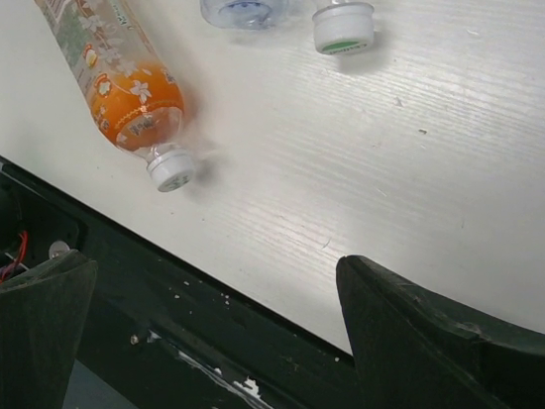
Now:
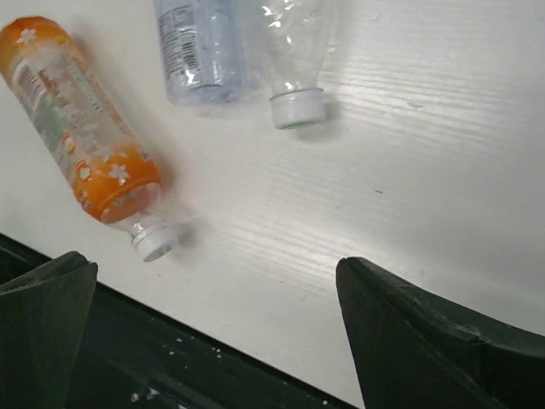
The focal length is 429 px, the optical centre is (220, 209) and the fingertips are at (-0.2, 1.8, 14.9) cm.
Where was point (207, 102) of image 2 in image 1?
[243, 27]
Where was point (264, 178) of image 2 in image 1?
[296, 112]
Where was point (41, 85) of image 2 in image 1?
out of view
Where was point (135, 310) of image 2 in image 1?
[142, 249]
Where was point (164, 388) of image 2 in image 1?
[166, 333]
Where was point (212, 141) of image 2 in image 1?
[244, 69]
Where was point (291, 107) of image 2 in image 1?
[336, 23]
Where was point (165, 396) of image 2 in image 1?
[166, 341]
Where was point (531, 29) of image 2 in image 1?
out of view
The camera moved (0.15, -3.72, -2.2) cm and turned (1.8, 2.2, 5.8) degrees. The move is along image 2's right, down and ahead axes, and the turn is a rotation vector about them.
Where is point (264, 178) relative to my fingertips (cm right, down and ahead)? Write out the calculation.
Same point in image 1: (296, 112)
Lens distortion: small
With the camera's turn undone = (296, 112) rotated by (-1.8, -2.2, -5.8) degrees = (269, 120)
Disparity in y = 120 - 178 = -58 px
Pixels from centre = 120 - 209 = -89 px
Depth = (focal length × move down - pixels from centre × move ahead) / disparity = (429 × (-3.72) - (-89) × (-2.2)) / (-58) = (-1595.88 - 195.8) / (-58) = -1791.68 / (-58) = 30.9 cm
Right of the camera = (x - centre x) × depth / focal length = (264 - 220) × 30.9 / 429 = 3.2 cm
Down from the camera = (y - centre y) × depth / focal length = (178 - 209) × 30.9 / 429 = -2.2 cm
From the fingertips = (right, down, depth) - fingertips = (3.2, -2.2, 30.9) - (-0.2, 1.8, 14.9) = (3.4, -4.0, 16.0) cm
Would the fingertips close on that exact spot? no
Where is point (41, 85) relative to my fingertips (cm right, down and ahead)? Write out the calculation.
Same point in image 1: out of view, so can't triangulate
Estimated depth ≈ 32.2 cm
Right of the camera ≈ -13.6 cm
Down from the camera ≈ -9.4 cm
From the fingertips = (right, down, depth) - fingertips = (-13.6, -9.4, 32.2) - (-0.2, 1.8, 14.9) = (-13.4, -11.2, 17.3) cm
Would the fingertips close on that exact spot? no
